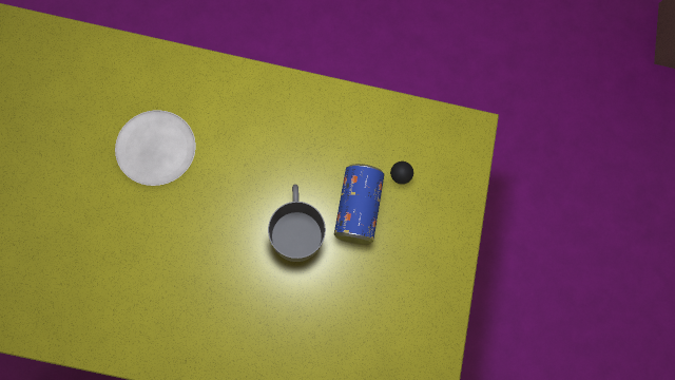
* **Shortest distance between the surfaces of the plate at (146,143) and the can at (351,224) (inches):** 10.1 inches
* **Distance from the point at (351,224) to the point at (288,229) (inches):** 4.6 inches
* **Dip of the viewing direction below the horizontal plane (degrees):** 76°
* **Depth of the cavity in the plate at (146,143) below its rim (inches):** 0.3 inches
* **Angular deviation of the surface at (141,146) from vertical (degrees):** 90°
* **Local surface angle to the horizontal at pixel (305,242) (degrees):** 0°
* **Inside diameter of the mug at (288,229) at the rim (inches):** 3.4 inches
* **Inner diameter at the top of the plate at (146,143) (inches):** 5.2 inches
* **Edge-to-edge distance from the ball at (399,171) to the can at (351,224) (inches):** 0.6 inches
